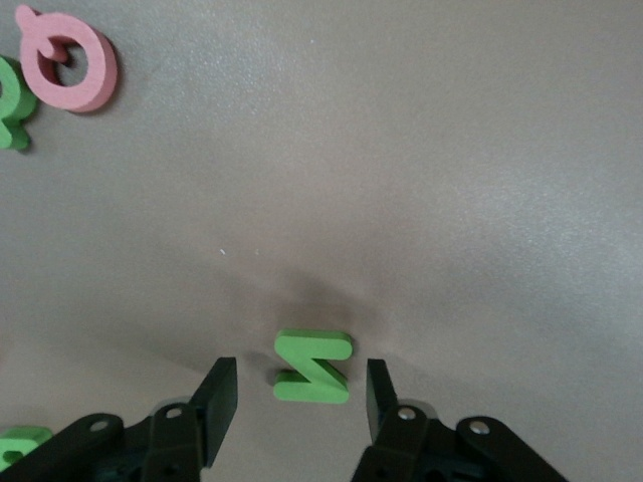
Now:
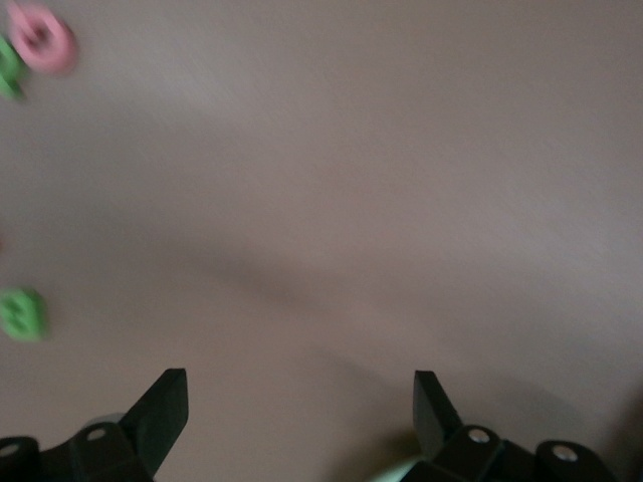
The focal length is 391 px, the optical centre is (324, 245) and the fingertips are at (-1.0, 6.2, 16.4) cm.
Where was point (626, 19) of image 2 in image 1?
out of view
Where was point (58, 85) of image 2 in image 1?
[89, 128]
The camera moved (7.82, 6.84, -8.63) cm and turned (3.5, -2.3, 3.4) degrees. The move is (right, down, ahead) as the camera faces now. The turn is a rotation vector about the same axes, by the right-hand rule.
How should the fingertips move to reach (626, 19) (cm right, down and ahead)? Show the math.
Match in image 1: out of view, so can't triangulate
Estimated depth ≈ 21.5 cm
Right of the camera = (x − centre x) × depth / focal length = (626 − 324) × 21.5 / 391 = 16.6 cm
Down from the camera = (y − centre y) × depth / focal length = (19 − 245) × 21.5 / 391 = -12.4 cm
From the fingertips = (right, down, depth) − fingertips = (16.6, -12.4, 21.5) − (-1.0, 6.2, 16.4) = (17.6, -18.6, 5.1) cm
Is that point where the fingertips would close? no
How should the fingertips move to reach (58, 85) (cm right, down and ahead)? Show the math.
Match in image 1: (89, 128)
Lens distortion: small
With the camera's turn undone = (89, 128) rotated by (-3.5, 2.3, -3.4) degrees = (108, 169)
Parallax in y = 169 − 85 = 84 px
Pixels from centre = 169 − 245 = -76 px
Depth = (focal length × move down − pixels from centre × move ahead) / parallax = (391 × 6.84 − (-76) × (-8.63)) / 84 = (2674.44 − 655.88) / 84 = 2018.56 / 84 = 24.0 cm
Right of the camera ≈ -16.6 cm
Down from the camera ≈ -9.9 cm
From the fingertips = (right, down, depth) − fingertips = (-16.6, -9.9, 24.0) − (-1.0, 6.2, 16.4) = (-15.6, -16.1, 7.6) cm
Is that point where the fingertips would close? no
